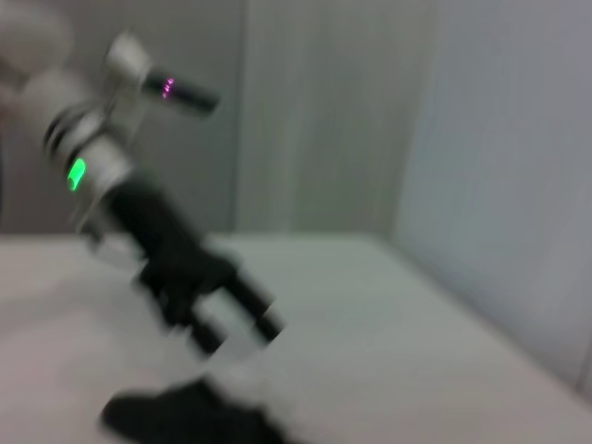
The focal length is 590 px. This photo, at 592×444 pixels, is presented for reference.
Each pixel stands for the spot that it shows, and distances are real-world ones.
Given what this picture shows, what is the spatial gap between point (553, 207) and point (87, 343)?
1.581ft

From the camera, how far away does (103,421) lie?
0.426 m

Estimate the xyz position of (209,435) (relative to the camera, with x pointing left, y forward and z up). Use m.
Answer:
(0.059, 0.406, -0.146)

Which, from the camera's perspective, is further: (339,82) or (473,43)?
(339,82)

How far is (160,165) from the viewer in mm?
1963

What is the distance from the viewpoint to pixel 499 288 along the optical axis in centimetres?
70.6

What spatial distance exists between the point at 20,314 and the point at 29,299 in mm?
28

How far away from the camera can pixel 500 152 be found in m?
0.703

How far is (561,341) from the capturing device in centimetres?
62.1

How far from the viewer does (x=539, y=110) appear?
0.648 metres

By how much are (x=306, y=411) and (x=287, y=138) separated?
1.128m

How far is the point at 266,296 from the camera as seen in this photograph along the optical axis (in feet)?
2.126

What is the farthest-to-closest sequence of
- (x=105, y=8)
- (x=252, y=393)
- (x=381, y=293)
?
(x=105, y=8) → (x=381, y=293) → (x=252, y=393)

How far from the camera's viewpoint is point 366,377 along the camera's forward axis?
0.531 meters

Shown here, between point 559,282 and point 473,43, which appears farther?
point 473,43

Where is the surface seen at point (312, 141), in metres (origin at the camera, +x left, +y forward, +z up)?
(-0.039, 1.387, 0.189)

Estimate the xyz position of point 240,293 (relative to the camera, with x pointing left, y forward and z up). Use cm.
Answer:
(4.1, 43.8, -5.3)

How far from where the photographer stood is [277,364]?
527mm

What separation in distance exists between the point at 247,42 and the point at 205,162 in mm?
415

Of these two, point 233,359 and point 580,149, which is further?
point 580,149

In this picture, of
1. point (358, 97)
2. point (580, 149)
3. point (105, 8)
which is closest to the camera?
point (580, 149)

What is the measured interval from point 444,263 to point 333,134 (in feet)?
1.830

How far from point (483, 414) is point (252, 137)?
1.390m
